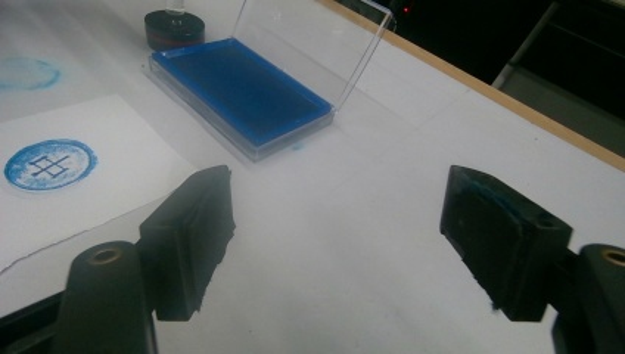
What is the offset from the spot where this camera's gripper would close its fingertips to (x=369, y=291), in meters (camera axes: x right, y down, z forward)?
(0.022, 0.056, 0.062)

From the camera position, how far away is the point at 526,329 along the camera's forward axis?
7.07 inches

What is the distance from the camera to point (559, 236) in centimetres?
6.5

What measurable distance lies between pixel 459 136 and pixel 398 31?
1.76 m

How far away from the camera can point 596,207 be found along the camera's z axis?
280 millimetres

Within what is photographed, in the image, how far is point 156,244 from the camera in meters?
0.07

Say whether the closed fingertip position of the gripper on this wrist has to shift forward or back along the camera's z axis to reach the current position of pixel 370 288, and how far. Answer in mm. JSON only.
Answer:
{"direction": "forward", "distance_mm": 63}

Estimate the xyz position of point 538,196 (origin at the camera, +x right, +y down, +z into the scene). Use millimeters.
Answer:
(193, 17, 271)

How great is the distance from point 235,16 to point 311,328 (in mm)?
367

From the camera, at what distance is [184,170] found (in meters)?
0.20

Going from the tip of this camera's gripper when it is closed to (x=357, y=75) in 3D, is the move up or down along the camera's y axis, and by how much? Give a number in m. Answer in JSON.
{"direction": "up", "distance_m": 0.087}

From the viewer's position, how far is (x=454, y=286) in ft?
0.62

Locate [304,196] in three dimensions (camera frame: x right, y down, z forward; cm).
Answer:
(-0.5, 1.3, 21.1)

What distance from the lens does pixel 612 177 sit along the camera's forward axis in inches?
12.68

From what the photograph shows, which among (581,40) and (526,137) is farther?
(581,40)

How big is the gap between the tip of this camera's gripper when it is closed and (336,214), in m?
0.10

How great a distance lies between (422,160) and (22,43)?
0.34 m

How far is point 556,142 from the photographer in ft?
1.14

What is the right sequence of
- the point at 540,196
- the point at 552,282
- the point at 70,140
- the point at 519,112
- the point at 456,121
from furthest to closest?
1. the point at 519,112
2. the point at 456,121
3. the point at 540,196
4. the point at 70,140
5. the point at 552,282

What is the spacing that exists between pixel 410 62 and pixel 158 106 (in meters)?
0.31

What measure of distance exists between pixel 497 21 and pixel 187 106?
1.67 meters

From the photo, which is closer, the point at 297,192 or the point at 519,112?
the point at 297,192

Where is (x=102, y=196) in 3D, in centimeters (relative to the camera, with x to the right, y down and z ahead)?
(-11.6, 1.1, 17.7)

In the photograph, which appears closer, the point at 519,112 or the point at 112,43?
the point at 112,43

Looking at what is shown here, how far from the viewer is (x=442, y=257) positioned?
0.20 metres

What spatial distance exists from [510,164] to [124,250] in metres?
0.32

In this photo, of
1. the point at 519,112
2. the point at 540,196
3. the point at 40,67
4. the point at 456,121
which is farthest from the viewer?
the point at 519,112
